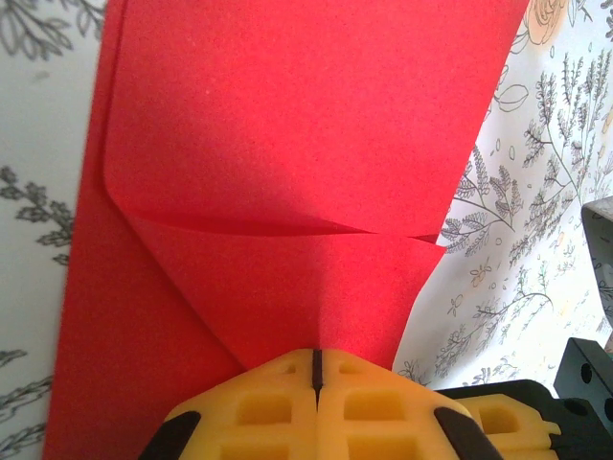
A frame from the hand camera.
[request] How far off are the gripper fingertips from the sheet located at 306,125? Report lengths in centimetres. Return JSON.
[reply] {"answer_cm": 5.9}
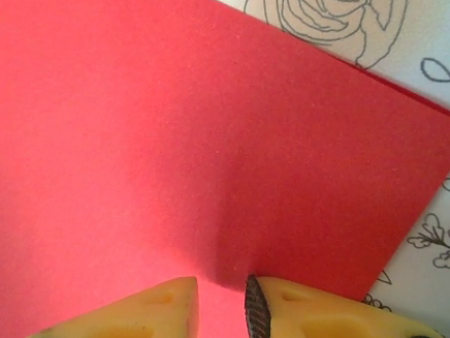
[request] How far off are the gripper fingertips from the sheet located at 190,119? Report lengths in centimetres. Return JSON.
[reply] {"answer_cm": 4.2}
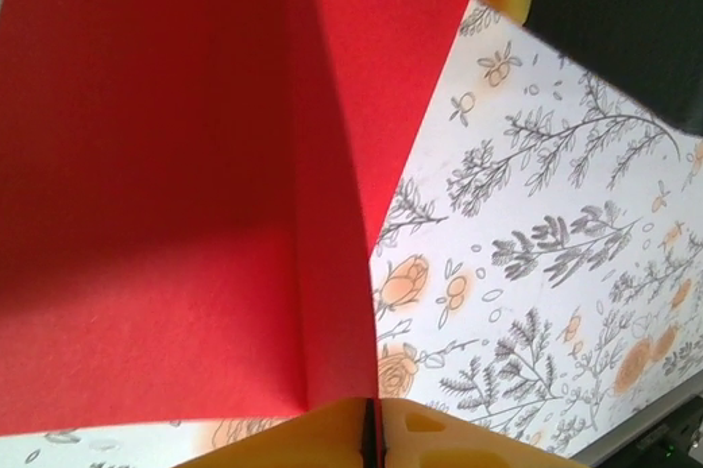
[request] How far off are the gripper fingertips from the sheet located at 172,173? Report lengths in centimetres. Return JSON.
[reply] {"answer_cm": 6.4}
